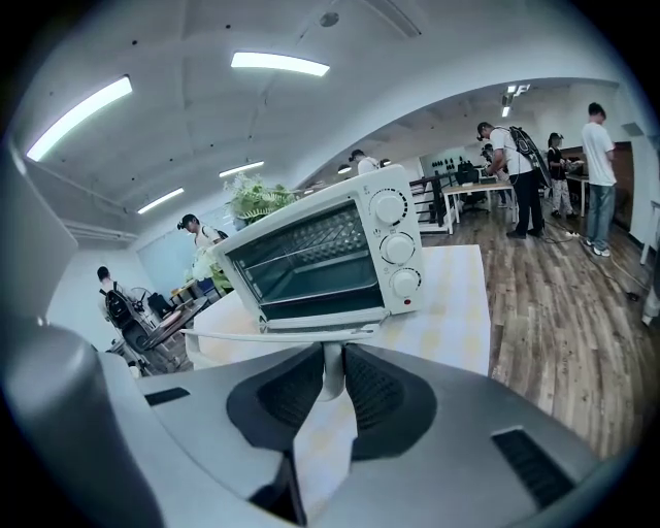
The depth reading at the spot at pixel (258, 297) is 0.399 meters.
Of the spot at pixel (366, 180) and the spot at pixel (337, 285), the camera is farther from the spot at pixel (337, 285).
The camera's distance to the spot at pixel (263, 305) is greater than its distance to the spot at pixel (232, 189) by 0.110 meters.
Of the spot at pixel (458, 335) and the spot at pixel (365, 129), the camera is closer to the spot at pixel (458, 335).
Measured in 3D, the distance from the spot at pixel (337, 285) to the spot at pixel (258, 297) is 0.225 meters.
